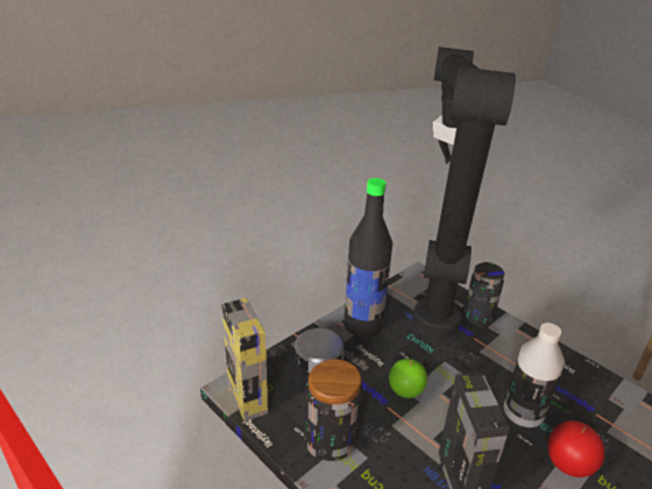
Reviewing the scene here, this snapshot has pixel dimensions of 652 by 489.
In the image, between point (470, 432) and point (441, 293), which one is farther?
point (441, 293)

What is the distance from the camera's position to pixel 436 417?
872 mm

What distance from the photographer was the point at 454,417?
28.94 inches

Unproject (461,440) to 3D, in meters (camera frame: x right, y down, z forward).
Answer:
(0.177, 0.256, 0.712)

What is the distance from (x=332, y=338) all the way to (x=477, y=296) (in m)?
0.28

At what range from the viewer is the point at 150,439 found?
5.261ft

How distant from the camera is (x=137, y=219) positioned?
260.3 centimetres

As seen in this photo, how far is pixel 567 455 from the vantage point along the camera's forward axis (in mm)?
753

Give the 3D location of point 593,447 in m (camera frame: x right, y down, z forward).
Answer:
(0.374, 0.285, 0.748)

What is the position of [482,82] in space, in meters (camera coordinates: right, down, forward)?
(0.203, -0.210, 0.700)

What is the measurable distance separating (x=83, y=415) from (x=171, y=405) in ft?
0.80

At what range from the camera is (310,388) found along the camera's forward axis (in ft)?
2.47

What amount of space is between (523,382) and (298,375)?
366 mm

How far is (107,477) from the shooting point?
1.50 metres

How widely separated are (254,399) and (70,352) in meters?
1.27

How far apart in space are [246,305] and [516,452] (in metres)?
0.46

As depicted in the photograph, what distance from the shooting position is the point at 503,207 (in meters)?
2.84

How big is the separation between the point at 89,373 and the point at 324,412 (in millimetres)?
1308

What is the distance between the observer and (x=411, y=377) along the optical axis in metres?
0.87
